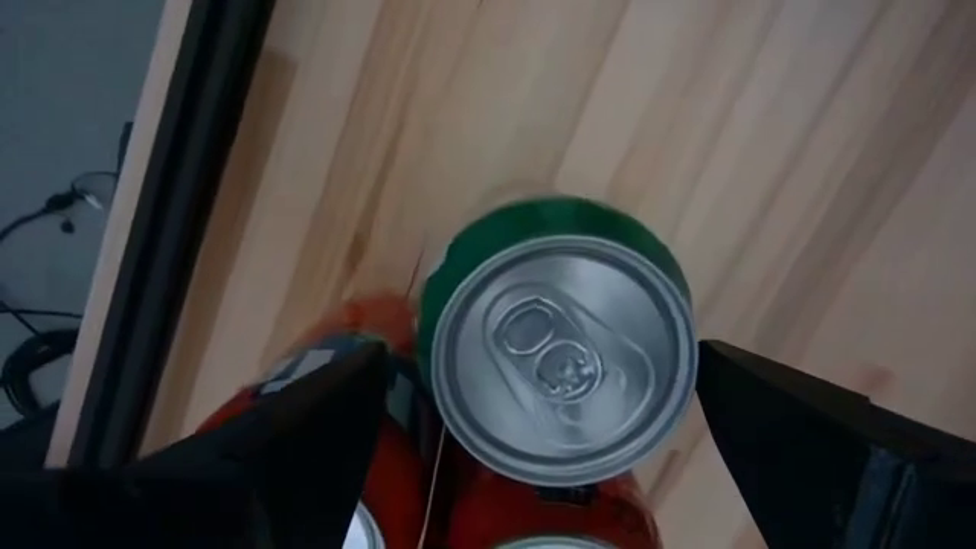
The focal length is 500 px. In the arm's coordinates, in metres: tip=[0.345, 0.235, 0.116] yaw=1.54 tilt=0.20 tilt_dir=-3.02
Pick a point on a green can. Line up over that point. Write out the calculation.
Green can: pixel (563, 359)
Spot straight below the gripper: (537, 365)
Gap right in the image ≈ 0.005 m
Gap up in the image ≈ 0.004 m
Image right, in the arm's axes = (cos(yaw), sin(yaw)) = (cos(1.54), sin(1.54)) = (0.031, 1.000)
Image up, in the arm's axes = (-sin(yaw), cos(yaw)) = (-1.000, 0.031)
Move = gap right * image right + gap up * image up = 0.005 * (0.031, 1.000) + 0.004 * (-1.000, 0.031) = (-0.004, 0.005) m
Target = tip + move = (0.345, 0.235) + (-0.004, 0.005) = (0.341, 0.240) m
Distance to move = sqrt((-0.004)^2 + 0.005^2) = 0.006 m
Already lined up (within 0.02 m)? 0.006 < 0.02, so yes
